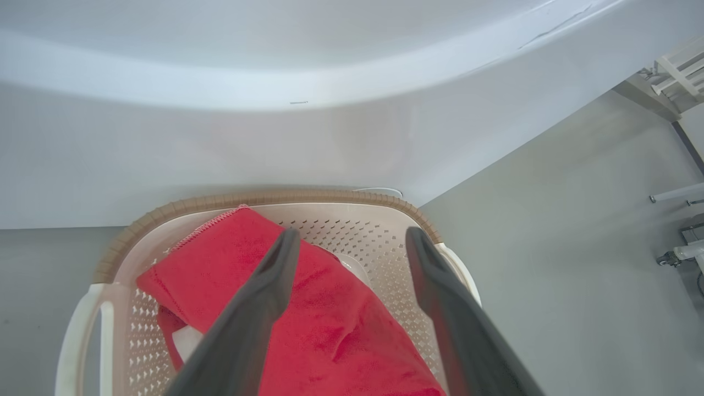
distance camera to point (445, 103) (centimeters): 16.3
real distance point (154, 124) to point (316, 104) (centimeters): 8.7
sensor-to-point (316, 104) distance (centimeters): 15.4
